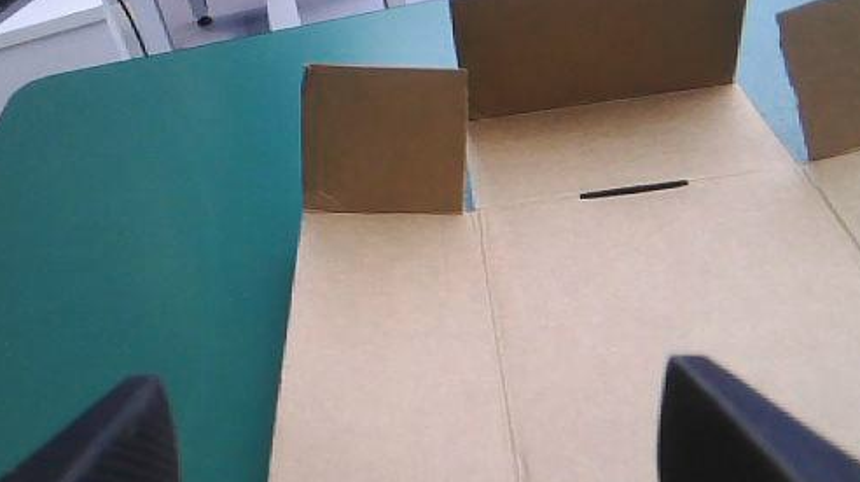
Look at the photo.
Need depth of the board seen at (551, 348) from the camera. Use cm. No need to be exact. Answer: 39
Which way, and how far, should the hand shift sideways to be centered on the board seen at (551, 348), in cm? No need to be exact. Use signs: + is right. Answer: 7
